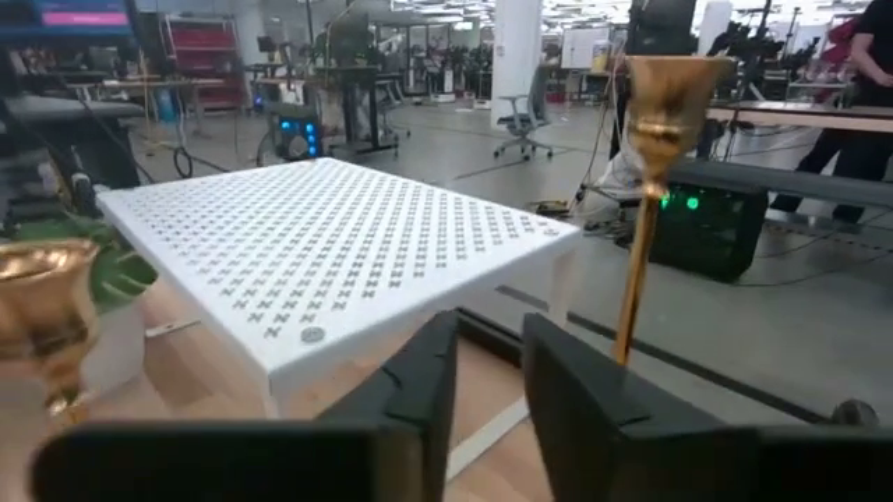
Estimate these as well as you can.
Figure out the three-component gripper-frame offset to the brass cup seen at column 48, row 308. Measure in cm. Use signs: + is right and up and forward.
Answer:
(-11.4, 0.1, 0.9)
how far forward must the claw go to be level with the white perforated platform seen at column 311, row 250
Measure in cm.
Answer:
15.4
How much lateral travel brings the tool tip in line with the white perforated platform? Measure in cm. Count right as positive.
Answer:
-9.0
